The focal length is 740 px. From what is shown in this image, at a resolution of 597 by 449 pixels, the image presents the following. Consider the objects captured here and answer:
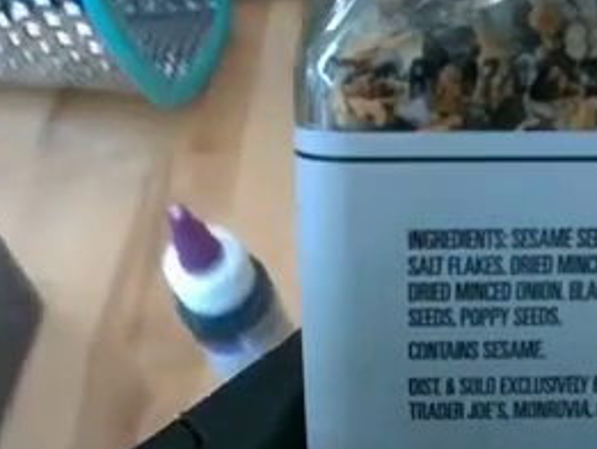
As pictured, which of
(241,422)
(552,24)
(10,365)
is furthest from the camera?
(10,365)

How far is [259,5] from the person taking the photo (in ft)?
1.67

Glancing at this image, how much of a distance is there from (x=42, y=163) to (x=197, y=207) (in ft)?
0.35

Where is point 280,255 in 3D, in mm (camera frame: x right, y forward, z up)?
(-8, 375, -15)

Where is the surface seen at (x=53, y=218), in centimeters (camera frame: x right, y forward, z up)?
(-12.9, 42.5, 0.3)

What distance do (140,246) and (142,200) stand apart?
0.103 feet

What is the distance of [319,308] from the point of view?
0.07 metres

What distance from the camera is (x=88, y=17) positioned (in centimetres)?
39.4

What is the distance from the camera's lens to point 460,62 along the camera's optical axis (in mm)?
58

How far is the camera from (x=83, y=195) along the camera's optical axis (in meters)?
0.43

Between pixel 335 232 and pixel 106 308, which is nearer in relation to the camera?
pixel 335 232

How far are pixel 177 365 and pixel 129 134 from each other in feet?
0.54

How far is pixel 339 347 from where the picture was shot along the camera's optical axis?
0.07 m

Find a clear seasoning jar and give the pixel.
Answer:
[527,154]

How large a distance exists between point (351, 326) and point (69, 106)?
0.45 m

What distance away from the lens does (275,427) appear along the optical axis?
0.07 metres

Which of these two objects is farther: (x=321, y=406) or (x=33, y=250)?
(x=33, y=250)

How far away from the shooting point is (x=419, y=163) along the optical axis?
59mm
